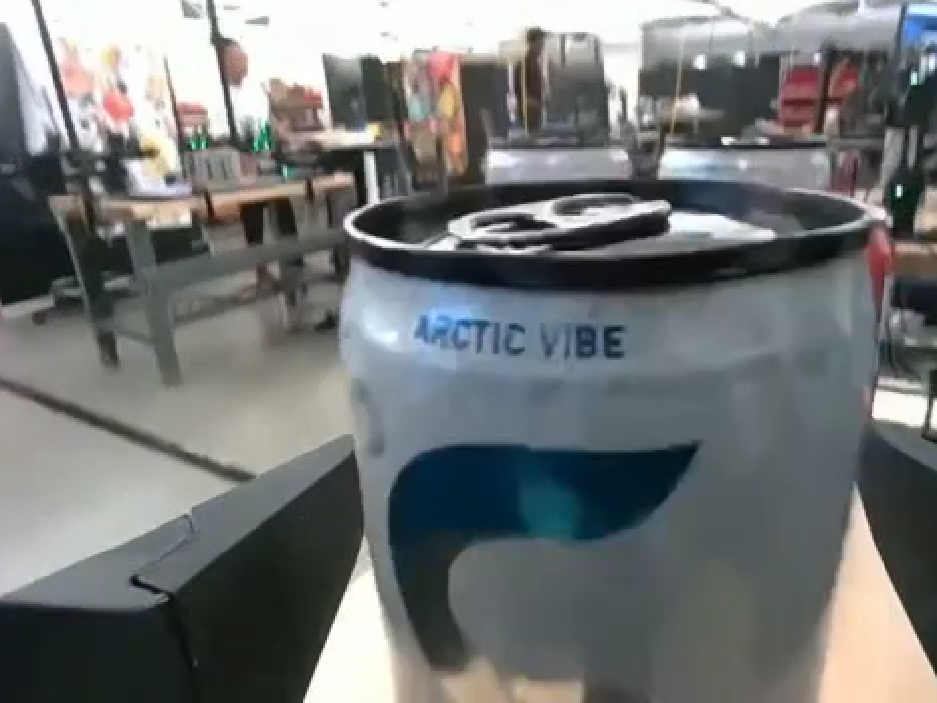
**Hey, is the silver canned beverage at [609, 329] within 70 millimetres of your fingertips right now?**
Yes.

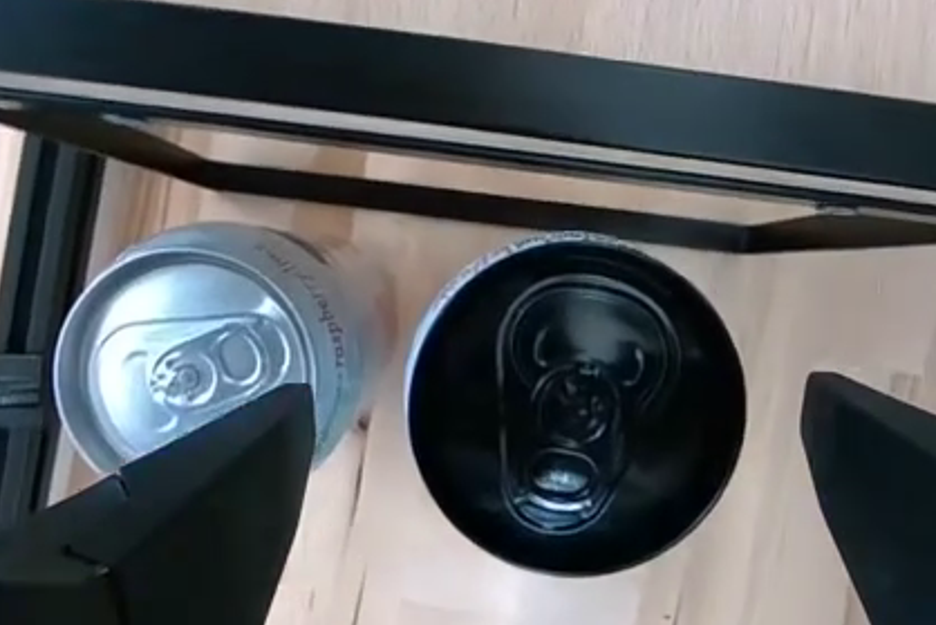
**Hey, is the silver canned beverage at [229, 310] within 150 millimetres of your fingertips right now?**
Yes.

